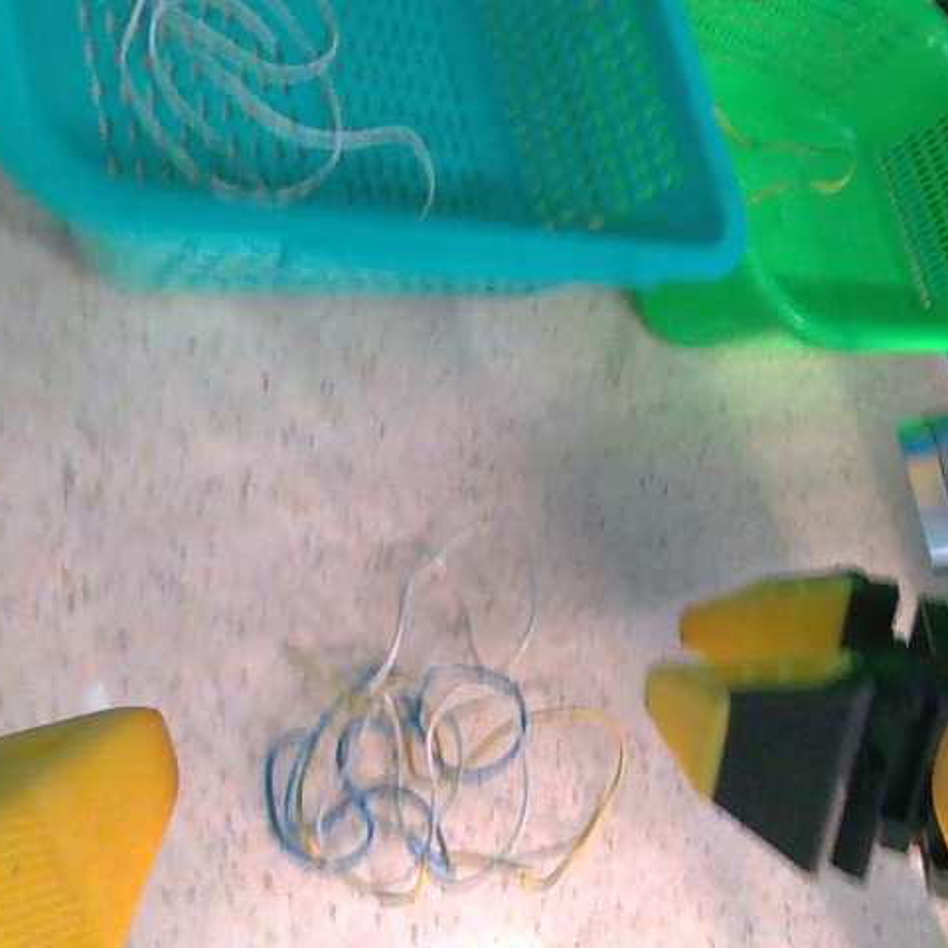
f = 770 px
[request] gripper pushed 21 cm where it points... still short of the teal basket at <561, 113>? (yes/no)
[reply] yes
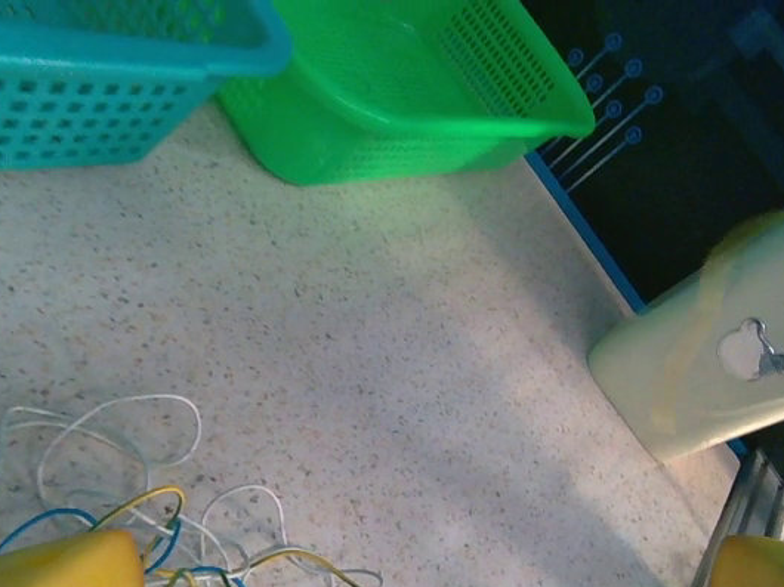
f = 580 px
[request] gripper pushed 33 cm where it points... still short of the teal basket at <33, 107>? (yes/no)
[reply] no
